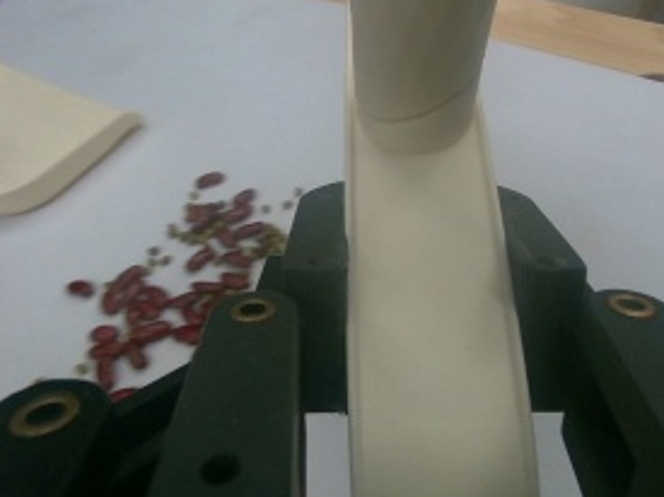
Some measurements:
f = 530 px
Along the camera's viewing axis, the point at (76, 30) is 0.443m out.
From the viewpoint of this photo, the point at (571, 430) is 0.077m away.
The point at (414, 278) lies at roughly 0.083m from the camera.
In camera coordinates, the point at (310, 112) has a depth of 0.333m.
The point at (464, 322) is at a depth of 0.079m.
